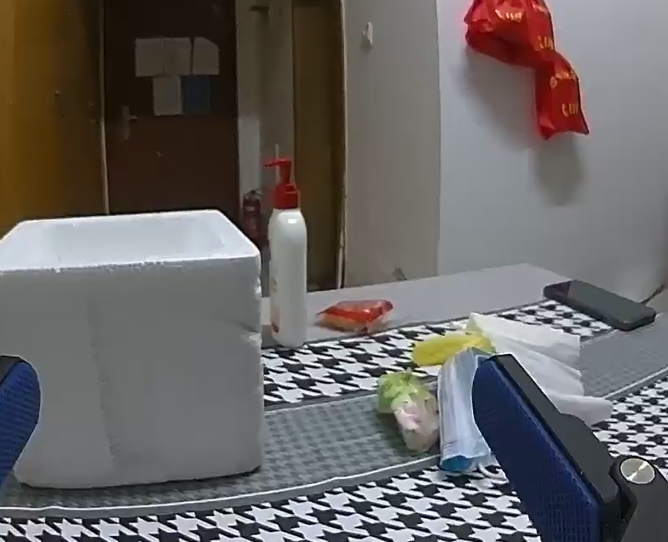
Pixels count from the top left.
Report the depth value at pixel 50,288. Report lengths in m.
0.268 m
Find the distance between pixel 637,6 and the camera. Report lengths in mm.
1753 mm
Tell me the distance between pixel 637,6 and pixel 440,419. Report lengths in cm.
220.2 cm
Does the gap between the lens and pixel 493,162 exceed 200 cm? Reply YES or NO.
NO
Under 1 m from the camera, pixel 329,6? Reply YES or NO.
NO
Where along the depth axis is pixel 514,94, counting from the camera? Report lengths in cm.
162.5 cm
